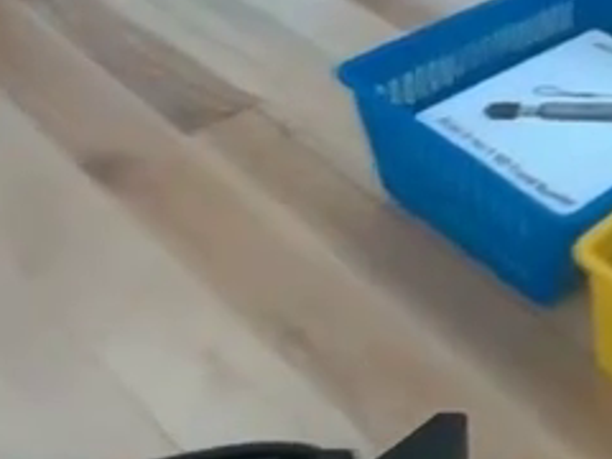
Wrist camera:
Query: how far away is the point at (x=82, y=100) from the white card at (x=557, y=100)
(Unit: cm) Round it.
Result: roughly 21 centimetres
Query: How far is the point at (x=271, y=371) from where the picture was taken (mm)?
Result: roughly 285 millimetres
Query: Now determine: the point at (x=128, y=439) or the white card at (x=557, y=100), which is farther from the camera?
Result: the white card at (x=557, y=100)
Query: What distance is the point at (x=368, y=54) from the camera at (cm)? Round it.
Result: roughly 32 centimetres
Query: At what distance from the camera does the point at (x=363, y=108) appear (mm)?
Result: roughly 310 millimetres
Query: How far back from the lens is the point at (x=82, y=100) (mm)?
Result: roughly 408 millimetres
